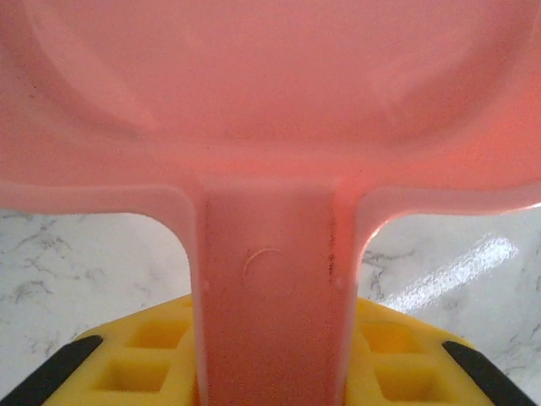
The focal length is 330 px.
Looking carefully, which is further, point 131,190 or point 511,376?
point 511,376

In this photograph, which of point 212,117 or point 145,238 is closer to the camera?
point 212,117

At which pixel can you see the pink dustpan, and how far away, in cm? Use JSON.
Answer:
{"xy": [270, 102], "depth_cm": 7.9}

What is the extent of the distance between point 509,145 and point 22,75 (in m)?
0.104

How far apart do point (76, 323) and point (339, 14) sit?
0.785 feet

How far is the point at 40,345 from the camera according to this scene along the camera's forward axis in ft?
0.727

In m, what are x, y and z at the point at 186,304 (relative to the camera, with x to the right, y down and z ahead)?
(-0.020, 0.025, 0.079)

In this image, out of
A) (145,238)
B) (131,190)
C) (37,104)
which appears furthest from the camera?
(145,238)

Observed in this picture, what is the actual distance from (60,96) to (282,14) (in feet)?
0.180

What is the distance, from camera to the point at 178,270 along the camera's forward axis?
215 mm

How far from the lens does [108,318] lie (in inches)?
8.60

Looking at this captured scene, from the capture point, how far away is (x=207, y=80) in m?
0.078

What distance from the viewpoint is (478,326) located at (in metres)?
0.215

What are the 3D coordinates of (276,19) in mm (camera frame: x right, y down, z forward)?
(2, -42, 76)

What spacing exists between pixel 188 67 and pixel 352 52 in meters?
0.039

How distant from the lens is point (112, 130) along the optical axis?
7.7 cm

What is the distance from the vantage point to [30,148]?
0.063 metres

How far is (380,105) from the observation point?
3.10 inches
